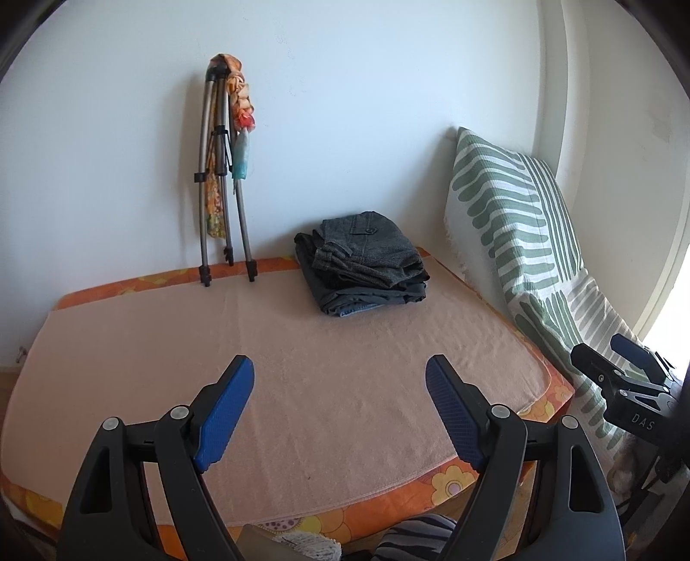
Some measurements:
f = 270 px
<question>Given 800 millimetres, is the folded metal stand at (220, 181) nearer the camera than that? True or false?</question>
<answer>True.</answer>
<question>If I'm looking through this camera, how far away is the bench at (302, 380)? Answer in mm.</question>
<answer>371</answer>
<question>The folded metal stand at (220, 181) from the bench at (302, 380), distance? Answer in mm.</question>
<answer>434</answer>
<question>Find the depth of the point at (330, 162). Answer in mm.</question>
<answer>597</answer>
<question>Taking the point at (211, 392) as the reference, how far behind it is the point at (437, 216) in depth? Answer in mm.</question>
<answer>725</answer>
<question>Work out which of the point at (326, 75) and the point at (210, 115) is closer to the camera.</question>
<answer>point at (210, 115)</answer>
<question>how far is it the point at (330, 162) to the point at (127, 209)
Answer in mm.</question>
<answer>519</answer>
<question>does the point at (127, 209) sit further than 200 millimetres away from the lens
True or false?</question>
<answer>True.</answer>
